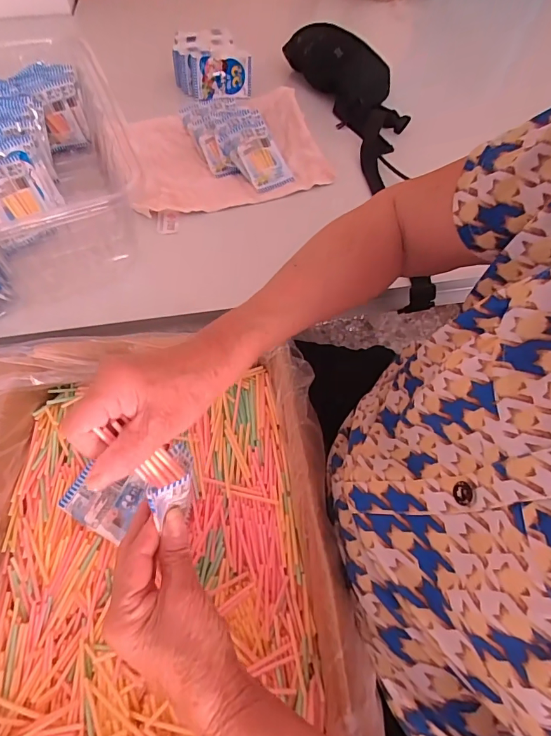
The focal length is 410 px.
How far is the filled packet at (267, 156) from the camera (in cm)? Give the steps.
Opposite edges: (247, 134), (277, 188)
Actual span: about 9.1 cm
Span in pixels = sqrt((277 - 247)^2 + (188 - 134)^2) = 62 px
Distance from the camera = focal length * actual span / span in pixels = 410 * 9.1 / 62 = 60.2 cm
